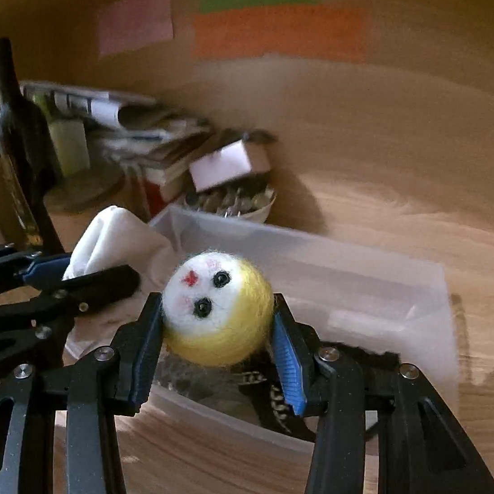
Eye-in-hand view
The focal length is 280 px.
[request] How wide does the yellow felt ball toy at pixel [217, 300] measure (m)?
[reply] 0.044 m
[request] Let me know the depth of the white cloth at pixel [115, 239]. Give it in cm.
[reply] 14.3 cm
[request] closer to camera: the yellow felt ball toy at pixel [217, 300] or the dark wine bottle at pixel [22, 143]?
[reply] the yellow felt ball toy
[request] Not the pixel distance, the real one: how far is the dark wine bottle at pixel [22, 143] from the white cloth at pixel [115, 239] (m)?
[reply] 0.189 m
